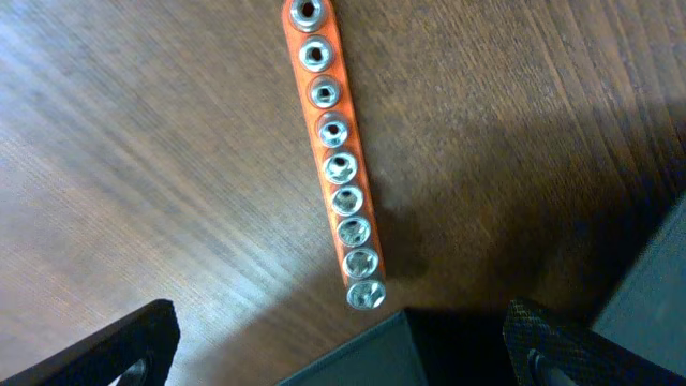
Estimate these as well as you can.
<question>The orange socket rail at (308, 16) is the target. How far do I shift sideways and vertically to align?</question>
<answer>left: 0.011 m and up: 0.074 m</answer>
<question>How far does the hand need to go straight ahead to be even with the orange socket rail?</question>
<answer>0.055 m</answer>
